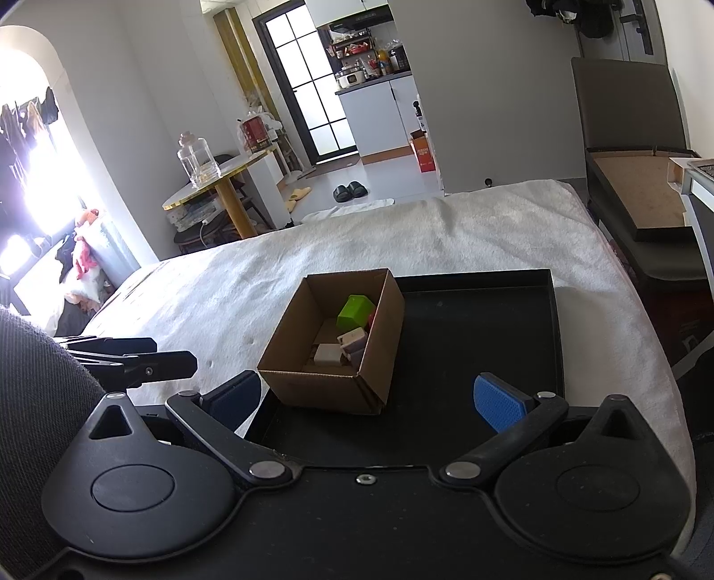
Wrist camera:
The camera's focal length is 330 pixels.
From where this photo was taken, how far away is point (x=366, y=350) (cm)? 36.8 centimeters
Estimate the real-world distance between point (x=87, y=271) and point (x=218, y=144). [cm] 141.6 centimeters
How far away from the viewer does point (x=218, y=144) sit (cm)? 168.1 centimeters
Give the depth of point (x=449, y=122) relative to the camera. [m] 1.445 meters
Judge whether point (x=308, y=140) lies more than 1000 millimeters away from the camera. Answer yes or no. yes
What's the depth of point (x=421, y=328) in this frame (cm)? 49.2 centimeters
